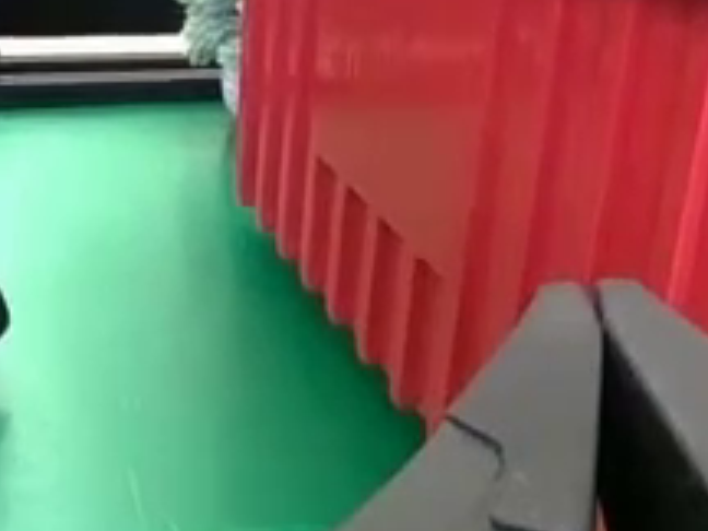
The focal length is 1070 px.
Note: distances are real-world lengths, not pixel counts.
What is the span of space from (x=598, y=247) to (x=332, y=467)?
0.165m

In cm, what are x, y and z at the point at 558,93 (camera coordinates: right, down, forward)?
(5.3, -4.4, 26.5)

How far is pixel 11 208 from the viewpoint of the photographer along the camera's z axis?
0.572 meters

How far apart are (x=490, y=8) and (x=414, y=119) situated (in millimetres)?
59

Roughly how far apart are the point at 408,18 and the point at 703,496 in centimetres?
28.5

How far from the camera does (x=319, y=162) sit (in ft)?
1.402

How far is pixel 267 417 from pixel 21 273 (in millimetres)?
162

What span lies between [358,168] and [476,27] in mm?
101

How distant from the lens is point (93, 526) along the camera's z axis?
1.156ft

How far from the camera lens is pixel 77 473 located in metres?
0.378

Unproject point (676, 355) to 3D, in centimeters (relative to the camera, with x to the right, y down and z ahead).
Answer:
(2.6, 0.7, 8.3)

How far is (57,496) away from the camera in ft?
1.197

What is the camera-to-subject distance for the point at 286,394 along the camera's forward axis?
429 millimetres

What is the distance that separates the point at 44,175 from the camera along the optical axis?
2.025 feet

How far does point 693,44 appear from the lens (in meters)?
0.218

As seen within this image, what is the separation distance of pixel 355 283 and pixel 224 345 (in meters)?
0.077

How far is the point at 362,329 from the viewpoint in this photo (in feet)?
1.312

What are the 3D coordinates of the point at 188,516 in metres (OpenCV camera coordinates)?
(-0.052, 0.080, 0.358)
